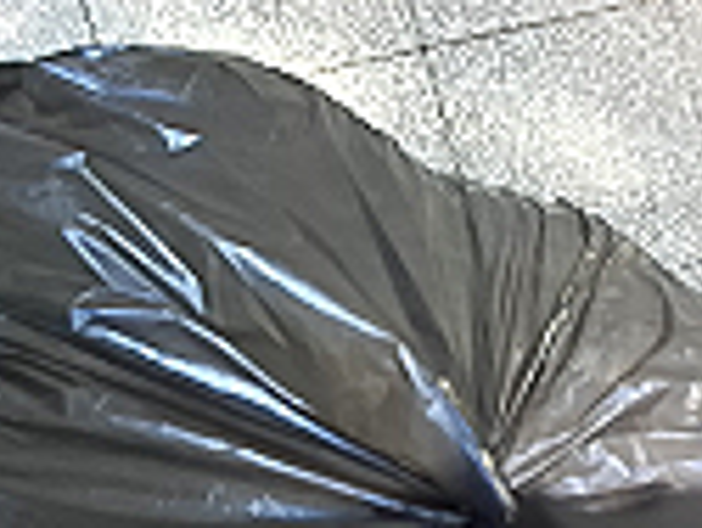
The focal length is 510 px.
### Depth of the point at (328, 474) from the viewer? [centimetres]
I'd estimate 12.3 centimetres.

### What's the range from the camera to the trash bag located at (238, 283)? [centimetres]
I'd estimate 13.6 centimetres.

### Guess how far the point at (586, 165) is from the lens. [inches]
The point at (586, 165) sits about 38.3 inches away.

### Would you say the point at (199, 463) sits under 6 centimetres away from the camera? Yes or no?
No.

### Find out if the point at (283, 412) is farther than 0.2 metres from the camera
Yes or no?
No.

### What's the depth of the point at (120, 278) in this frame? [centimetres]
It's 14.2 centimetres away.

